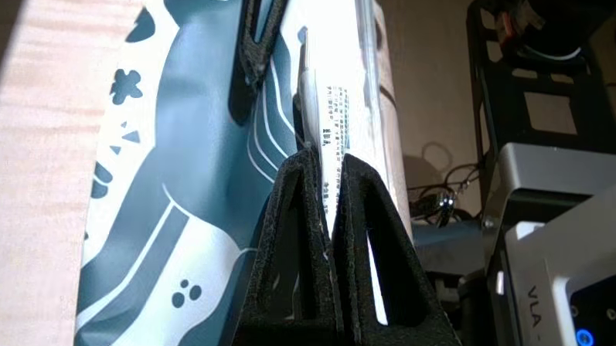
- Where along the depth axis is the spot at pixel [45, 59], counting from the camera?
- about 242 millimetres
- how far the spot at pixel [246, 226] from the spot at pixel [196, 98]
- about 44 millimetres
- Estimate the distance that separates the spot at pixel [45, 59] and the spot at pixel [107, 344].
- about 164 millimetres
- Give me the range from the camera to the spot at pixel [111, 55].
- about 253 millimetres
